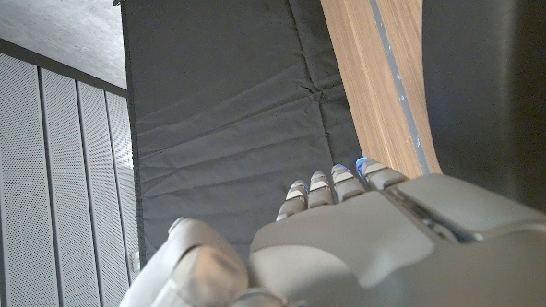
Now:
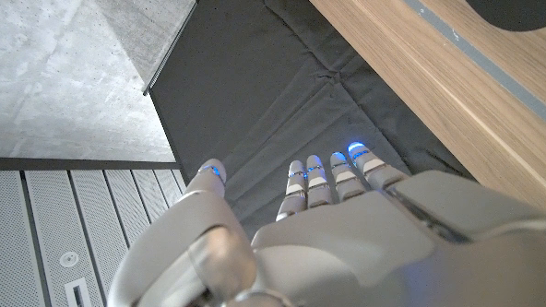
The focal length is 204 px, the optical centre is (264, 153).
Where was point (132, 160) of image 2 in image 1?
[81, 70]
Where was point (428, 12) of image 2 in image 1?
[406, 103]
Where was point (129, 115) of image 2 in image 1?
[89, 19]
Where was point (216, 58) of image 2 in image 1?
[208, 8]
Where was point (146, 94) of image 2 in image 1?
[116, 4]
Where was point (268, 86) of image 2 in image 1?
[251, 69]
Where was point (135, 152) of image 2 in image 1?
[87, 63]
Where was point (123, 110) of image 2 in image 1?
[82, 9]
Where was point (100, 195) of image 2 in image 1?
[25, 95]
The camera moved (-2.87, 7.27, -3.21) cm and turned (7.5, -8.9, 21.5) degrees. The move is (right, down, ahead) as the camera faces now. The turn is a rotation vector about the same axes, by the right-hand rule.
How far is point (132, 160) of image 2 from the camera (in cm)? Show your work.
Same point in image 1: (81, 70)
Lens distortion: small, but non-square pixels can throw off triangulation
Depth ≈ 161.9 cm
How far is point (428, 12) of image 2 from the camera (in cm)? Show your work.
Same point in image 1: (406, 103)
Lens distortion: small, but non-square pixels can throw off triangulation
Depth ≈ 25.3 cm
